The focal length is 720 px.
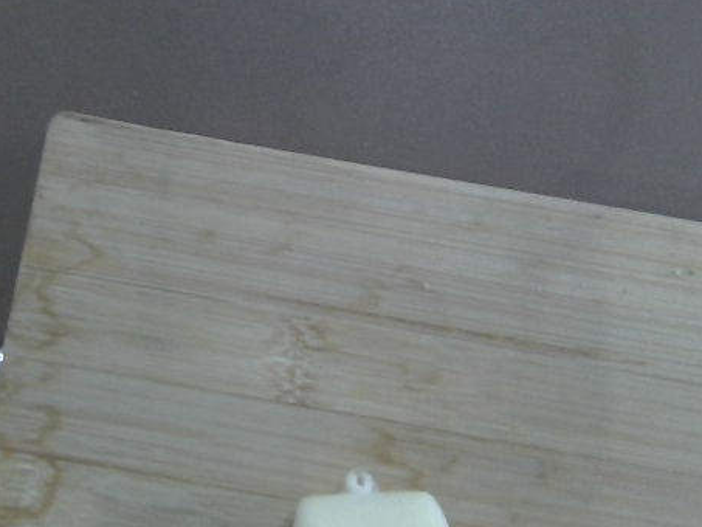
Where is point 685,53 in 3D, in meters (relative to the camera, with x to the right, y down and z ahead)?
(0.095, -0.060, 0.214)

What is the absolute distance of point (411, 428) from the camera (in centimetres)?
18.1

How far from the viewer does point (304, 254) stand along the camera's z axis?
7.20 inches

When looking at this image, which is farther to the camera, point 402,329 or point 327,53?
point 327,53

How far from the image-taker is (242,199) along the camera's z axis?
18.3 cm

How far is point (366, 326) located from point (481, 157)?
0.197ft

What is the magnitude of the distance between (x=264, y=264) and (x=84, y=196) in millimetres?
49

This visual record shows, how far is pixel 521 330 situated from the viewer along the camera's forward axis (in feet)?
0.611

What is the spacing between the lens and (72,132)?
181mm

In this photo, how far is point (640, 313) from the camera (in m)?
0.190

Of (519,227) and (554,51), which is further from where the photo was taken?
(554,51)

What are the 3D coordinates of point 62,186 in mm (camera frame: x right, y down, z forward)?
(-74, -20, 179)

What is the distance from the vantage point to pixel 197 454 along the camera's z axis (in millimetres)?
175

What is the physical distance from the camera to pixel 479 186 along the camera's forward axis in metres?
0.189

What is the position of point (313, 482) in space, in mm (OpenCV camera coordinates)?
(-9, 55, 178)

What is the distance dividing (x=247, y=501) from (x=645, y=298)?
0.114m

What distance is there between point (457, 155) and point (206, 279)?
0.257ft

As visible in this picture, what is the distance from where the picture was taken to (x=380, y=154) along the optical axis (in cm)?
20.2

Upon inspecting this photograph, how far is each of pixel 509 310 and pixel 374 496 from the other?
5.9 cm

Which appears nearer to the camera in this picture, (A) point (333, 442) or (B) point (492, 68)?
(A) point (333, 442)

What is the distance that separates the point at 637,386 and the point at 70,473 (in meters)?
0.144
